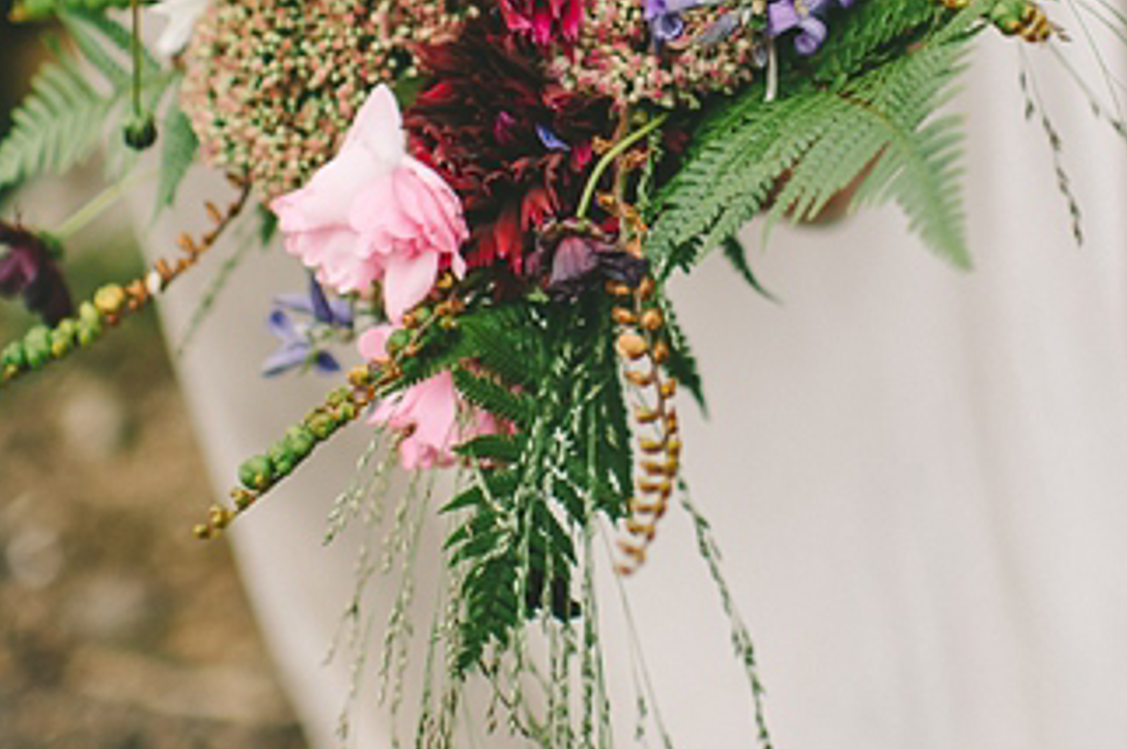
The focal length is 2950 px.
Width of the leaf at <530, 463> please. Use centimetres. Just the number.
5.0
what is distance of the leaf at <530, 463> to the camera
Use centimetres. Just the number.
89.8
